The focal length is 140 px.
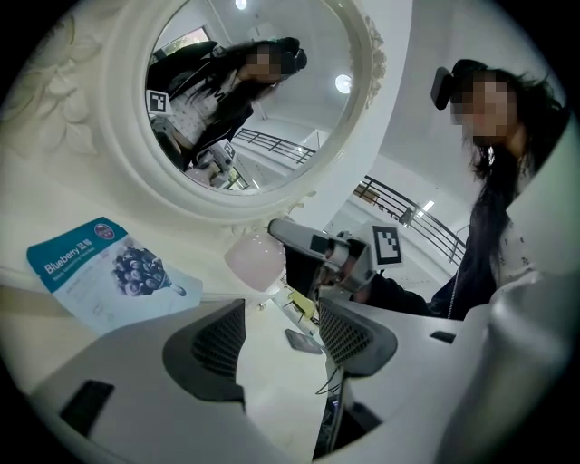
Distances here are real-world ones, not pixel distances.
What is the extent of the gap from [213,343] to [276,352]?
0.301m

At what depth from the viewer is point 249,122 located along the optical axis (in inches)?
185.89

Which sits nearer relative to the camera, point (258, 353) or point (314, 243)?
point (314, 243)

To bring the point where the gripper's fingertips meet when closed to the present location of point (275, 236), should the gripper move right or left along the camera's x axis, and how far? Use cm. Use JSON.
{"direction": "left", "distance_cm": 2.7}

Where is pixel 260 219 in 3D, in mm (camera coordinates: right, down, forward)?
(-71, -31, 326)

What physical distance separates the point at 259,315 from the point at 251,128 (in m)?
6.501

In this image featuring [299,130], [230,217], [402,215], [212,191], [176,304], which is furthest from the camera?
[299,130]

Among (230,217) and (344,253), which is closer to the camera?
(344,253)

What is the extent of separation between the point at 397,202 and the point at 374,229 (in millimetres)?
3911

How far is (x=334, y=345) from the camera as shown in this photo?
0.280 feet

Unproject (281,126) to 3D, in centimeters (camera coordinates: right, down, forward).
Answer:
(-31.6, -401.3, 438.8)

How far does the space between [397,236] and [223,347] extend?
0.235 m

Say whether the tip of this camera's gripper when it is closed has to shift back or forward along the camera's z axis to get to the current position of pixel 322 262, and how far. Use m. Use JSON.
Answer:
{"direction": "forward", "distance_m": 0.069}

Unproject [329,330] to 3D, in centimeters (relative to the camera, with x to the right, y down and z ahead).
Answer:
(3.2, 7.9, 9.4)

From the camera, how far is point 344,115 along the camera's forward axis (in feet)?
1.169

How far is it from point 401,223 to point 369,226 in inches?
144.14

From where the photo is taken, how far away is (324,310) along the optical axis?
99 mm

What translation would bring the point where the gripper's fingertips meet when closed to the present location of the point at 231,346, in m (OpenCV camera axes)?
(-0.054, 0.037, -0.025)

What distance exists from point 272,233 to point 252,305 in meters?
0.241

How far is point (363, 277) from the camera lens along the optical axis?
15.2 cm

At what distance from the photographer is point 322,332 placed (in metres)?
0.103

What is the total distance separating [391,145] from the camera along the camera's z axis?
343.6 cm

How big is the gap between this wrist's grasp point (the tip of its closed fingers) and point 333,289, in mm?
74

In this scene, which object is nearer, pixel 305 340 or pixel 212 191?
pixel 212 191

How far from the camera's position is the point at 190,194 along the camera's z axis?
0.167m

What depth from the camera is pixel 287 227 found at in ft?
0.552

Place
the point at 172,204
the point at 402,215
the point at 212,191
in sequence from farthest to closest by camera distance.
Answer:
1. the point at 402,215
2. the point at 212,191
3. the point at 172,204
